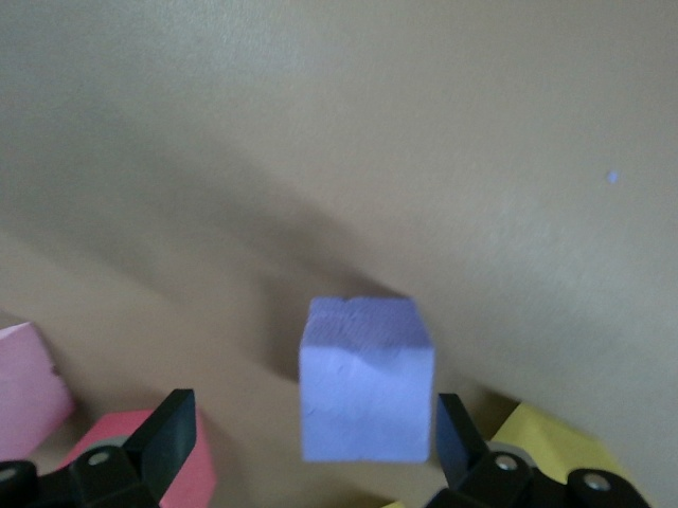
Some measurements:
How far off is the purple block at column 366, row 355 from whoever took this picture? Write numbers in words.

Seventeen centimetres.

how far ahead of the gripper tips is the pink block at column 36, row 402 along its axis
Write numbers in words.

Six centimetres.

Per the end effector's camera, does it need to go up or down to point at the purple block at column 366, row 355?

Up.

